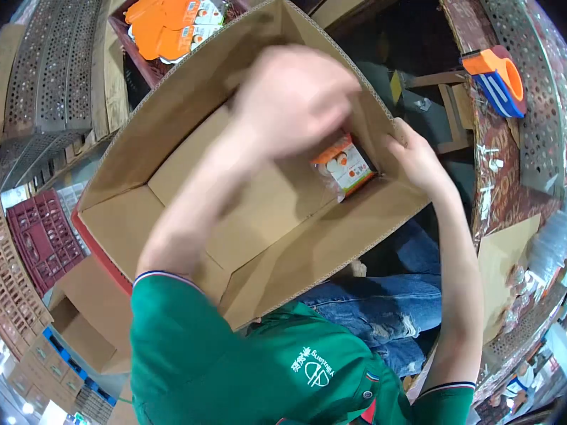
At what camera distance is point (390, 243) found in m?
0.524

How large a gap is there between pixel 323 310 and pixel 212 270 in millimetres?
317

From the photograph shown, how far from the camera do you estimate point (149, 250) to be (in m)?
0.232

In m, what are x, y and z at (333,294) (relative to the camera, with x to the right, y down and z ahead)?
(0.107, 0.174, 0.436)

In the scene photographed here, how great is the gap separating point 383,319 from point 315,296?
0.507 ft

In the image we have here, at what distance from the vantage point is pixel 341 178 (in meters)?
0.468

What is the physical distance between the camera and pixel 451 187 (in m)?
0.234

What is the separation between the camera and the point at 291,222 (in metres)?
0.569

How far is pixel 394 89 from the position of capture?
618 millimetres

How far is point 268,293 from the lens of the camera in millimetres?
381

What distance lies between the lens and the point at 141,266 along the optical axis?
0.235 metres

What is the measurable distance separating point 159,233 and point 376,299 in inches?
16.37

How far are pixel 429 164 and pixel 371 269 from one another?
0.365 metres

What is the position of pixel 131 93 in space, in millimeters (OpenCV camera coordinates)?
(-598, -479, 616)

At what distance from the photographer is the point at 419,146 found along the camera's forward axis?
0.821ft

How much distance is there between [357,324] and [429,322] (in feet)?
0.598

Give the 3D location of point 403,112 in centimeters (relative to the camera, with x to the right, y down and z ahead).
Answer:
(44.5, -37.0, 65.7)
